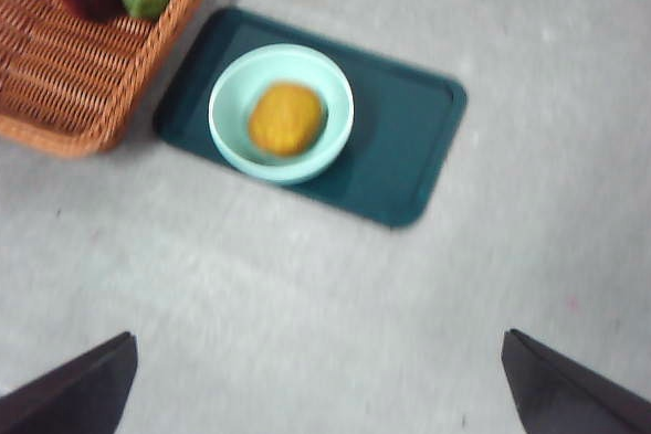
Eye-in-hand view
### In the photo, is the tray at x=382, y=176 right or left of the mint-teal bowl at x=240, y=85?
right

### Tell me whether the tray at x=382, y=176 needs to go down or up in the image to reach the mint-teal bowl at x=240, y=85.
up

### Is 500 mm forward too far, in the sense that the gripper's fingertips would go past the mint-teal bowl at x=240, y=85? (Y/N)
Y

